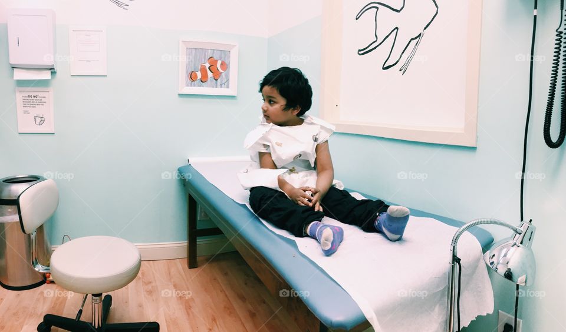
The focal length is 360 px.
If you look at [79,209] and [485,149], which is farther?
[79,209]

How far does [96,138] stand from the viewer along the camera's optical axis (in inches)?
90.0

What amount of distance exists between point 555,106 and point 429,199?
0.54 metres

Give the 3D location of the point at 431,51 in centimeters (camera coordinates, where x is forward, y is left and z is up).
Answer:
(139, -57, 44)

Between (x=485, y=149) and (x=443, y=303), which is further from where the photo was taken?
(x=485, y=149)

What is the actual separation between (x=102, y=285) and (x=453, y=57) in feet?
4.94

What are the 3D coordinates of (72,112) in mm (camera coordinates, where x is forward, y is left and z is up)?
(2223, 1284, 329)

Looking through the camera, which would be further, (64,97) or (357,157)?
(64,97)

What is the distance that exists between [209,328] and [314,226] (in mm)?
952

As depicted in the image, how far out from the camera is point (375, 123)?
1692mm

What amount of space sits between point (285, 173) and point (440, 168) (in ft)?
1.93

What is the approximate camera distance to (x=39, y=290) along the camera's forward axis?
203cm

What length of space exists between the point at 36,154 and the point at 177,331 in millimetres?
1404

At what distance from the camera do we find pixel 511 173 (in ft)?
3.71

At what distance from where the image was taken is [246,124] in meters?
2.63

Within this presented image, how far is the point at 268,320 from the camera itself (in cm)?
179

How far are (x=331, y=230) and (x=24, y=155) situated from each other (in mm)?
2069

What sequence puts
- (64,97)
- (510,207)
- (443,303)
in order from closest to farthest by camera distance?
1. (443,303)
2. (510,207)
3. (64,97)

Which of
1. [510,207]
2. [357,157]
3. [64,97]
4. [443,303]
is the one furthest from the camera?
[64,97]

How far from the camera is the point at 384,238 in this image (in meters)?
1.10

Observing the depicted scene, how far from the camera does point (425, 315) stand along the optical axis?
0.86 meters

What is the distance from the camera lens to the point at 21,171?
2.18 metres

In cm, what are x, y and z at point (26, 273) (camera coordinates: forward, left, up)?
(204, 143, -60)
